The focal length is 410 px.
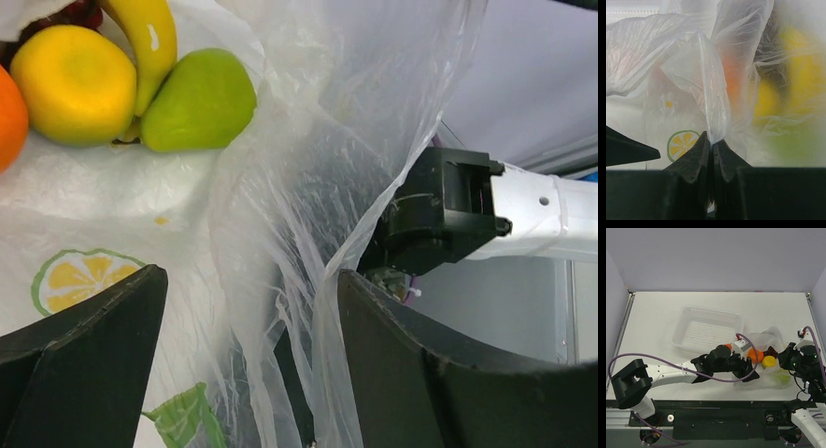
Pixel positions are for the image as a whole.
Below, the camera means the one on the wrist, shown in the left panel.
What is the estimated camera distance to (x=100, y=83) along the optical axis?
0.236 metres

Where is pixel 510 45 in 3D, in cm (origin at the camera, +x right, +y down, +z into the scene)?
(25.9, -22.0, 52.1)

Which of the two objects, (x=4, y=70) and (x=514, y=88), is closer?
(x=4, y=70)

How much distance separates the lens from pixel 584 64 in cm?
52.8

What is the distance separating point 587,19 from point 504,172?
31.6 centimetres

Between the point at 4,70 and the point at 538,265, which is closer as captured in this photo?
the point at 4,70

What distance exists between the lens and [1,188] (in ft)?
0.755

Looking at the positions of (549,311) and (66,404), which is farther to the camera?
(549,311)

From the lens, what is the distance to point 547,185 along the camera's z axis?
305 millimetres

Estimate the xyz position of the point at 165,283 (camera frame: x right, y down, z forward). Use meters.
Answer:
(-0.050, 0.022, 0.148)

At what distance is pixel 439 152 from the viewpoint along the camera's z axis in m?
0.299

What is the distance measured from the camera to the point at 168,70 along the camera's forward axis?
0.284 meters

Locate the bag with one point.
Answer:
[290,234]

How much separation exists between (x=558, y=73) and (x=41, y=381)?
64.3 centimetres

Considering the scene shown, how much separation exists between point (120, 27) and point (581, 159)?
1.923 feet

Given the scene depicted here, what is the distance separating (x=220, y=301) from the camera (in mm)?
301

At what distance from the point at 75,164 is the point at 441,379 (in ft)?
0.889

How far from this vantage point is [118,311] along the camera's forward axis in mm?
99
